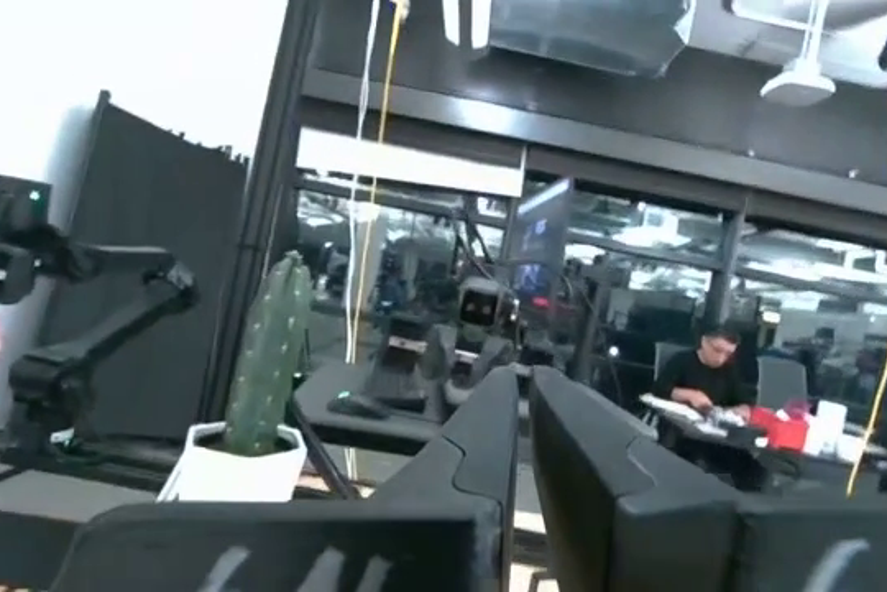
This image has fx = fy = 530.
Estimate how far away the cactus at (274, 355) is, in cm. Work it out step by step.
Real size ≈ 7.0 cm
Opposite edges: (241, 348), (302, 361)
Size in pixels = √((302 - 241)² + (361 - 348)²) = 62 px
Depth = focal length × real size / size in pixels = 530 × 7.0 / 62 = 59.8 cm
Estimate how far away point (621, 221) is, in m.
3.708
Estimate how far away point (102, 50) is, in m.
2.670
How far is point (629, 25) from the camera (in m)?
3.062
